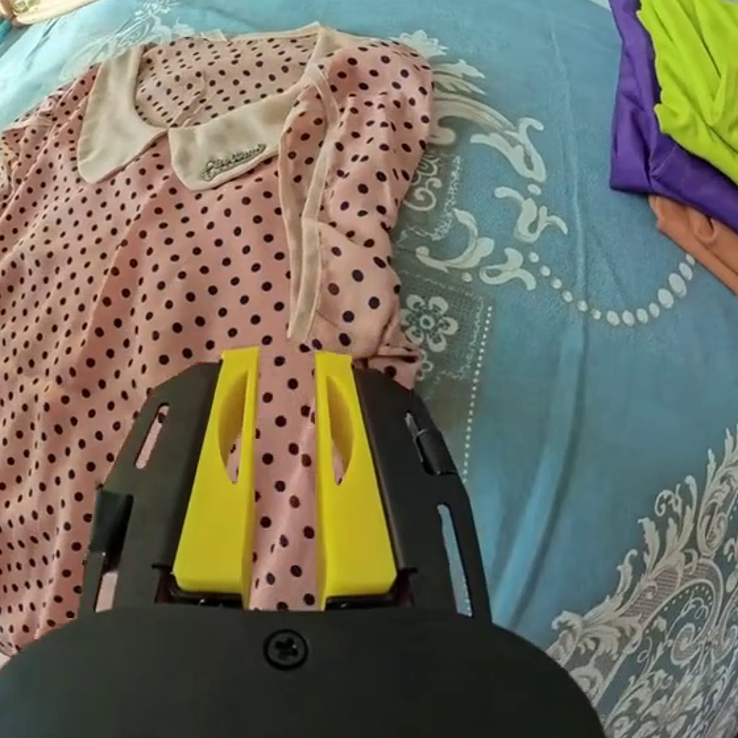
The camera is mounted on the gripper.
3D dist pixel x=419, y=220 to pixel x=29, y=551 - 46.4 cm
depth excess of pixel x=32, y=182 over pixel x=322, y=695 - 26.8 cm
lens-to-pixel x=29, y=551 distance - 21.5 cm
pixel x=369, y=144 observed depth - 29.4 cm
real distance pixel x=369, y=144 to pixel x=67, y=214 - 33.5 cm
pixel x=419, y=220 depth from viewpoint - 29.9 cm
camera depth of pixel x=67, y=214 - 29.5 cm
